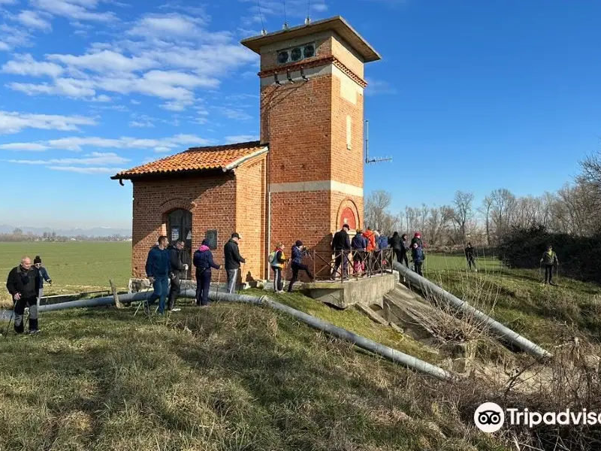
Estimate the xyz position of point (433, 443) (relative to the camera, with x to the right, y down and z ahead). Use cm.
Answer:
(154, 251, 486)

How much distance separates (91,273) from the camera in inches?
1213

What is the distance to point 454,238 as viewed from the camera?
51.8 meters

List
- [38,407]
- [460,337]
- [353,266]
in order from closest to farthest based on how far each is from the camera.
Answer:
[38,407] → [460,337] → [353,266]

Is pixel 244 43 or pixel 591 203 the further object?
pixel 591 203

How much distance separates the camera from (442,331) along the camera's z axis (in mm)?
10627

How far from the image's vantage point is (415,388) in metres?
6.70

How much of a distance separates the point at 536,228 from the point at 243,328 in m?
24.1

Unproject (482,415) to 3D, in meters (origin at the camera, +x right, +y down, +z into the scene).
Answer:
(2.47, 2.57, 5.71)

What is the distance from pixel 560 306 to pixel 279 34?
13.6 m

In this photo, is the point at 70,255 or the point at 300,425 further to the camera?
the point at 70,255

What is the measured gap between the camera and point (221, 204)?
498 inches

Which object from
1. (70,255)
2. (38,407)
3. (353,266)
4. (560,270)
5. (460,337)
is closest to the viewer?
(38,407)

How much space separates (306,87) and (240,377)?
981 centimetres

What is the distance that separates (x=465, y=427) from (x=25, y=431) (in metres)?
4.99

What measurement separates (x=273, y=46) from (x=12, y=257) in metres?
50.5

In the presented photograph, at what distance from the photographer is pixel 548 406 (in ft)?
18.3

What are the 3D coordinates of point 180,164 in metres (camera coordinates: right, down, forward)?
(-3.78, -1.91, 13.41)

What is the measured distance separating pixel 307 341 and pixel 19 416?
4994 mm

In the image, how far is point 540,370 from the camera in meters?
6.43

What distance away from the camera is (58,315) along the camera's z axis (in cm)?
1038

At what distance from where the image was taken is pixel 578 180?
2323cm

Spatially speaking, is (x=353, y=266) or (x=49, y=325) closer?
(x=49, y=325)
